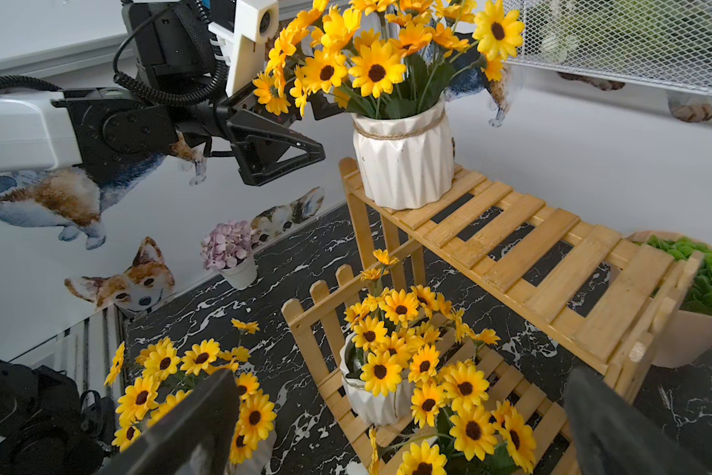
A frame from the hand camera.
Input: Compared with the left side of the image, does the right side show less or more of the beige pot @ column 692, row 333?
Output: More
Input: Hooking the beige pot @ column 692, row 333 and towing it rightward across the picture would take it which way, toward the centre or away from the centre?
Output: Away from the centre
